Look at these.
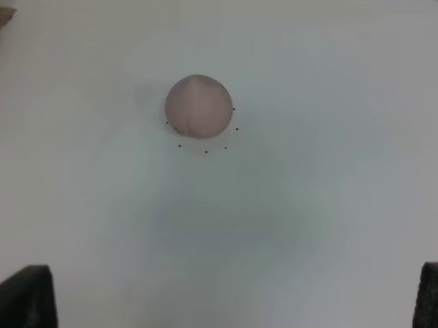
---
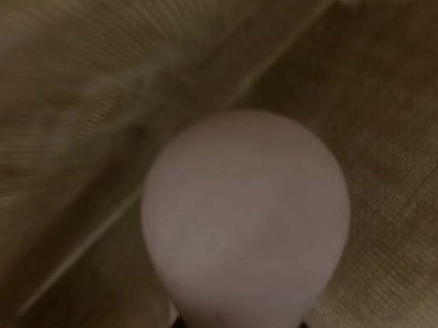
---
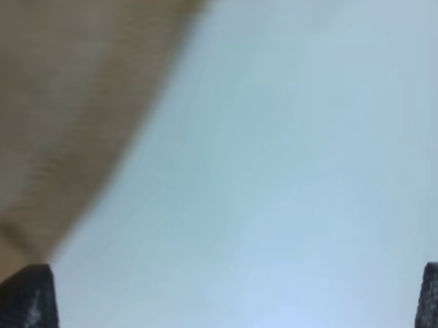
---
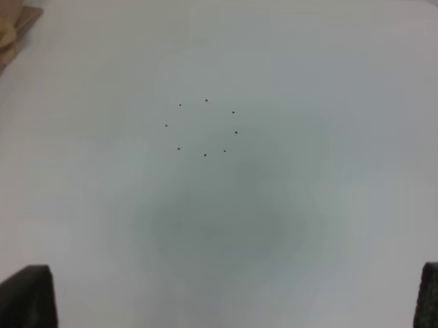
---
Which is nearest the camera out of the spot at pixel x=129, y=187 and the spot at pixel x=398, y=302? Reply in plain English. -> The spot at pixel x=398, y=302 sits closer.
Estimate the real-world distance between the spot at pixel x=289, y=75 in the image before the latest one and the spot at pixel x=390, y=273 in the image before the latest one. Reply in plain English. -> About 108 millimetres apart.
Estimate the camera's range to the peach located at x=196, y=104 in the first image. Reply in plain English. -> Roughly 470 millimetres from the viewpoint.
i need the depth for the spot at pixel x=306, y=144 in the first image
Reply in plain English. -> It's roughly 503 millimetres from the lens.
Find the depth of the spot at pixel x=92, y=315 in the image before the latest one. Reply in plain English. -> 250 millimetres or so.
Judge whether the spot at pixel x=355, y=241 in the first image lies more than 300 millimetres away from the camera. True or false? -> True
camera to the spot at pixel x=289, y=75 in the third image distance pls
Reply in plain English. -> About 232 millimetres.
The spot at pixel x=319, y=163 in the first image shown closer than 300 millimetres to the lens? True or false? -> False
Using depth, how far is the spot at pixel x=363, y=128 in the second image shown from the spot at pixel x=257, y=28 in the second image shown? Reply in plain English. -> Close to 101 millimetres.
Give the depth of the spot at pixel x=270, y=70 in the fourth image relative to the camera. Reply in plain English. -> Looks like 589 millimetres.
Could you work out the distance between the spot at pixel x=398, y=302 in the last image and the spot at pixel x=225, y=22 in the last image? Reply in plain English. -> Approximately 422 millimetres.
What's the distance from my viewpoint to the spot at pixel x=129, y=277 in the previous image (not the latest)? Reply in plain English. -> The spot at pixel x=129, y=277 in the previous image (not the latest) sits about 246 millimetres away.
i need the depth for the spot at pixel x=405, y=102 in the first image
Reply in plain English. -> About 553 millimetres.
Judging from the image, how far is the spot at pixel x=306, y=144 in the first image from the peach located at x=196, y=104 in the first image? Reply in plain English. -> Around 123 millimetres, point to point.
